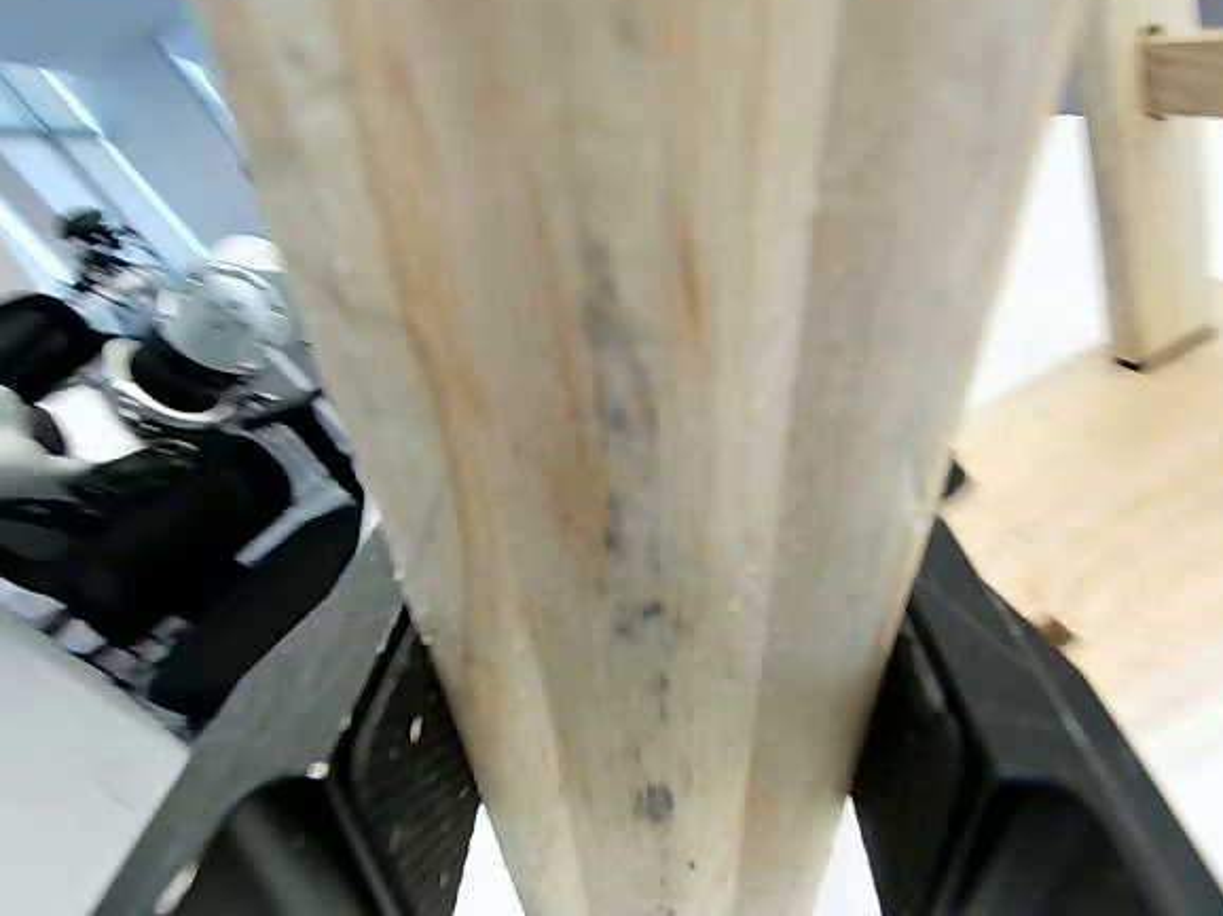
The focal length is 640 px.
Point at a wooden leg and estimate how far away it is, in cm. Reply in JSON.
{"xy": [1150, 180], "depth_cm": 25.1}
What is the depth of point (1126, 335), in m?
0.286
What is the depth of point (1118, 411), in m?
0.279
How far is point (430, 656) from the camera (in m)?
0.062
